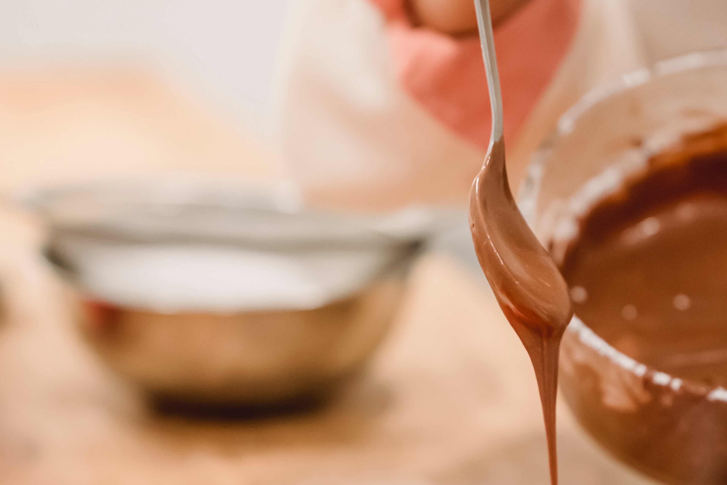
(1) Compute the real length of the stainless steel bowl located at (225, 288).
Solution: 18.7 centimeters
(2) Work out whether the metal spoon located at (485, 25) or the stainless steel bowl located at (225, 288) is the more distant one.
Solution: The stainless steel bowl
